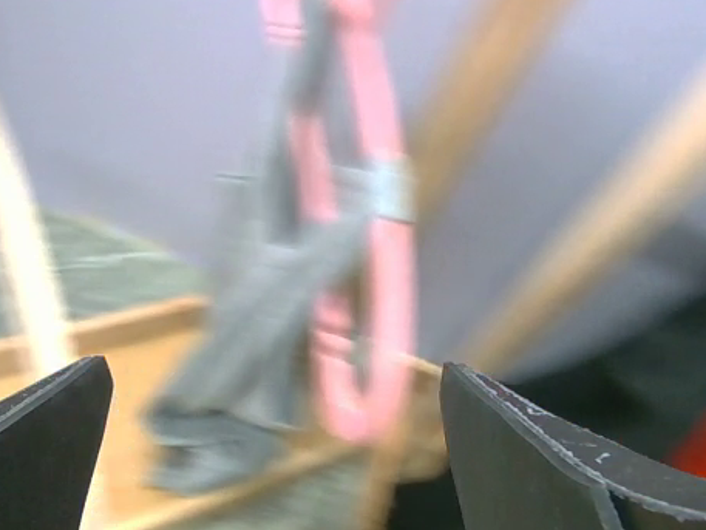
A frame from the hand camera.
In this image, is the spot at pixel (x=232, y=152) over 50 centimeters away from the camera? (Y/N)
Y
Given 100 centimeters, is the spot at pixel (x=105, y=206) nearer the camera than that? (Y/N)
Y
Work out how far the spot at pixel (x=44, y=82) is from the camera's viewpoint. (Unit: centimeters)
approximately 65.5 centimeters
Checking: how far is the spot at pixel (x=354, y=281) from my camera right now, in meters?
approximately 0.339 meters
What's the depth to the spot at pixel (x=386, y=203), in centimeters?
approximately 29.1 centimeters
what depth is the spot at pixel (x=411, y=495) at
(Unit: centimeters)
approximately 52.0 centimeters
